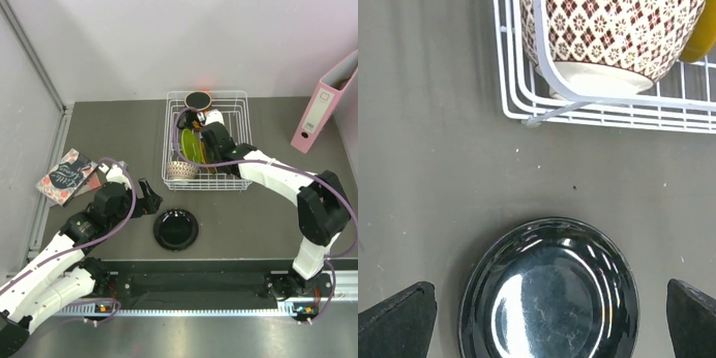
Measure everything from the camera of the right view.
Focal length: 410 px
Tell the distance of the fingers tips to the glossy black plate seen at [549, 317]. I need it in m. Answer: It measures 0.163 m.
